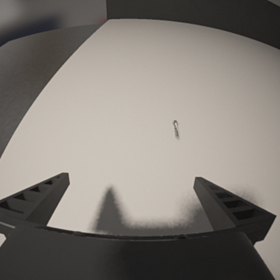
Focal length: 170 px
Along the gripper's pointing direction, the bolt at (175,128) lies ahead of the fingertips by 105 mm.
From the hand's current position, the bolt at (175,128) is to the right.
